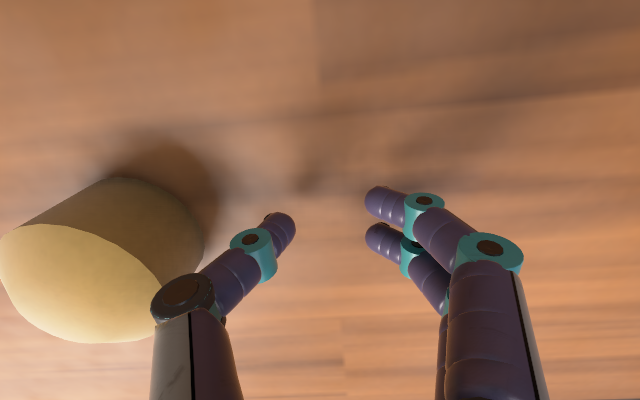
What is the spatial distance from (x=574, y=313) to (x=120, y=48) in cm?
28.7

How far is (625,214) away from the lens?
13.5 centimetres

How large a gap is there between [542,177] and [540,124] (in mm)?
27

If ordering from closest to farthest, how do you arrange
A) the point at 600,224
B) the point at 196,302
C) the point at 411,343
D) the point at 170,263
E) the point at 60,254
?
the point at 196,302
the point at 60,254
the point at 170,263
the point at 600,224
the point at 411,343

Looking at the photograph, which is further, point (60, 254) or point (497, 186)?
point (497, 186)

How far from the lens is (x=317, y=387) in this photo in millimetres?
224

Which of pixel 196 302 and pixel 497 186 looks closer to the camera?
pixel 196 302

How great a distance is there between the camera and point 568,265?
0.502ft

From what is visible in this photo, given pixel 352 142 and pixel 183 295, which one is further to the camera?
pixel 352 142

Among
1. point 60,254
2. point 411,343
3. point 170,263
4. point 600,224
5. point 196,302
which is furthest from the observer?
point 411,343

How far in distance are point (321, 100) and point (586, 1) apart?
0.325ft

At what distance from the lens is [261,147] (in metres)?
0.121

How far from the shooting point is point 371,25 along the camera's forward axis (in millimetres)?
97

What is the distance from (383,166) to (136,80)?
111 millimetres

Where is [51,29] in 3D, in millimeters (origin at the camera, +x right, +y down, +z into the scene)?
(-101, -64, 99)

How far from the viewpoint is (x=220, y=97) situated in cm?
11.0

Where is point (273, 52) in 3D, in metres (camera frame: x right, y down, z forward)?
(-0.018, -0.057, 0.102)

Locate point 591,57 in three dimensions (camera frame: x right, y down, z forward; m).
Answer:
(0.104, -0.055, 0.101)

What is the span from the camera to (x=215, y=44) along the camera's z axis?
101mm

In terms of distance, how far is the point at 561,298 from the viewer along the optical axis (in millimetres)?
167

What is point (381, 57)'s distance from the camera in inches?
4.02

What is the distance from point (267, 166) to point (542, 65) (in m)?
0.120
